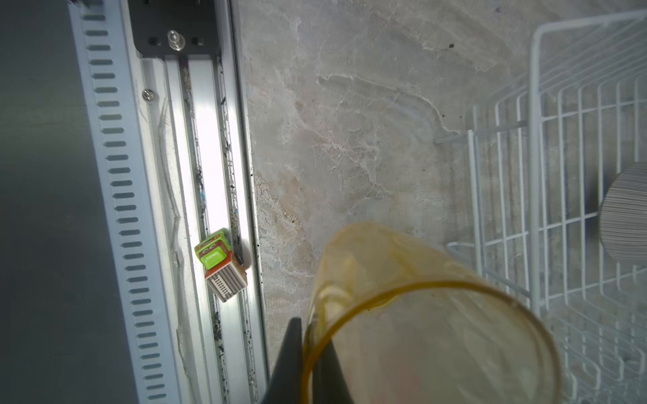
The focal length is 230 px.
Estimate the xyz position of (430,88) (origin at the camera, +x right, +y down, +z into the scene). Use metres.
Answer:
(0.133, -0.113, 0.241)

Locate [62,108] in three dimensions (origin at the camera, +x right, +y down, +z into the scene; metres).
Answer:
(-0.212, -0.076, 0.197)

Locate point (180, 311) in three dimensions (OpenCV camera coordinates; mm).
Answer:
(-126, 104, 229)

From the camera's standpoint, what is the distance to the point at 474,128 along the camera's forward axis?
0.827 ft

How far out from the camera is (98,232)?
8.32 inches

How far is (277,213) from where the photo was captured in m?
0.234

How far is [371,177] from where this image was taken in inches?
9.56

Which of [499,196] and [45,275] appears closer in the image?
[45,275]

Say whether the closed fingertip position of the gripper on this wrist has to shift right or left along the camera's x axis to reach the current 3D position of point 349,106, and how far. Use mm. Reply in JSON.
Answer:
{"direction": "right", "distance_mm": 45}

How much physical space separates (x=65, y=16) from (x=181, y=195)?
16.6 centimetres

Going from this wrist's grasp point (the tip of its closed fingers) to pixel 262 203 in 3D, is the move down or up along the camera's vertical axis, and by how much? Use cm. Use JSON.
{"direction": "up", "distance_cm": 4.9}

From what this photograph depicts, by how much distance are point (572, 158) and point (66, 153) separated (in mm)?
540

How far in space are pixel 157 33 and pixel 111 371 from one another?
0.304 metres

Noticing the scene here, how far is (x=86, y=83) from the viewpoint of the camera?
198 mm

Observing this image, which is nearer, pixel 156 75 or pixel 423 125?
pixel 156 75

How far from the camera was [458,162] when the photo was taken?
255 millimetres

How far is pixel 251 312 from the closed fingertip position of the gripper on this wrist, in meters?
0.169

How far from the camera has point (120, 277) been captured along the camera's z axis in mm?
218

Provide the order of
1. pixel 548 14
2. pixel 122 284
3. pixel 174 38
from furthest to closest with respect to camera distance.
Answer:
pixel 548 14 → pixel 122 284 → pixel 174 38

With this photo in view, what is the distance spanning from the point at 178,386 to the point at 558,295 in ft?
1.539

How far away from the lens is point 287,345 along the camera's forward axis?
7.7cm

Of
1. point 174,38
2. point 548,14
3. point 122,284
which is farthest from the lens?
point 548,14

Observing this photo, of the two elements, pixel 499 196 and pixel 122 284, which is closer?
pixel 122 284

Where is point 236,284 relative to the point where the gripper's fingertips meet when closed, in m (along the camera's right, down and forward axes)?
(-0.062, 0.020, 0.110)

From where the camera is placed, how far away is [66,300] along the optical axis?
213mm

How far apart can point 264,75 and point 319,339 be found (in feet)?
0.707

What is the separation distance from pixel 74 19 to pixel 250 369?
35.0cm
